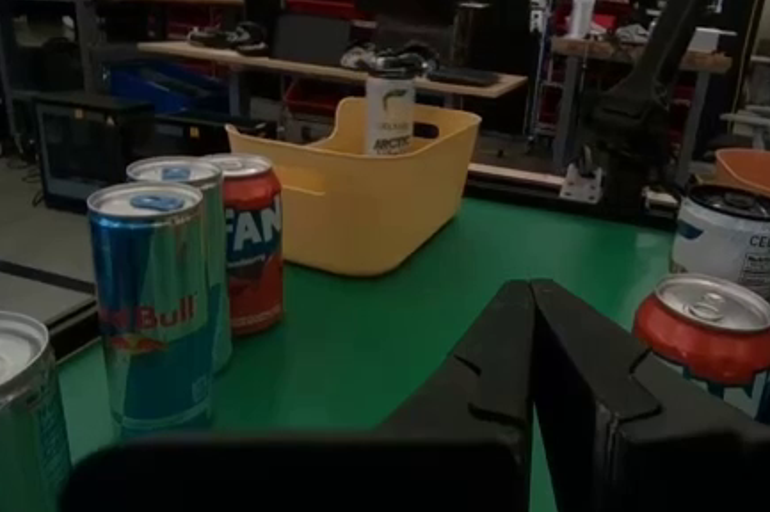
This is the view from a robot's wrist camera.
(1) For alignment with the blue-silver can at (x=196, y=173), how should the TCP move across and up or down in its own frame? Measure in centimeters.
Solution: Left by 17.6 centimetres, down by 4.2 centimetres
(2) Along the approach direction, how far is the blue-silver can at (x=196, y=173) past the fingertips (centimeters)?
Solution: ~23.3 centimetres
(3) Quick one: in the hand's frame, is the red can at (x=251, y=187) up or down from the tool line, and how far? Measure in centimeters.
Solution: Down by 6.3 centimetres
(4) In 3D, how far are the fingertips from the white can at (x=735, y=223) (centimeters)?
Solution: ~21.9 centimetres
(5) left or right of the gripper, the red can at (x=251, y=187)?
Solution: Left
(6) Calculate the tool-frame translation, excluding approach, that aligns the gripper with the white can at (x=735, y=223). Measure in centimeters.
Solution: Right by 12.2 centimetres, down by 5.1 centimetres
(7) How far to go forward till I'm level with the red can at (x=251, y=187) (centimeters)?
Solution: ~27.1 centimetres
